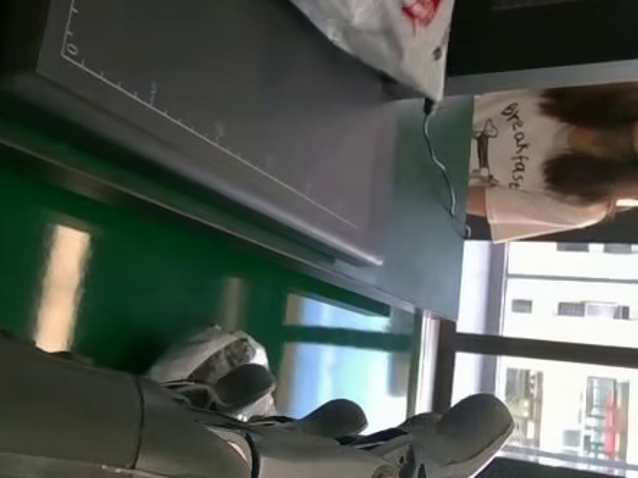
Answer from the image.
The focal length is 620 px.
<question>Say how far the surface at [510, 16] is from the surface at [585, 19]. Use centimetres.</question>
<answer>5.8 cm</answer>
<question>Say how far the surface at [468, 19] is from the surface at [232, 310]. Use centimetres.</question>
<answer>30.9 cm</answer>
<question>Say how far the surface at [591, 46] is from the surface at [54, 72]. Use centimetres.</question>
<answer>38.3 cm</answer>
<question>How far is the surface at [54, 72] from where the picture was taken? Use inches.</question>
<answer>9.8 in</answer>
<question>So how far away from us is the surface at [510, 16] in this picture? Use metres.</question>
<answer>0.495 m</answer>
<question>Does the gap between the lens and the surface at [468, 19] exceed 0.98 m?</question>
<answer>no</answer>
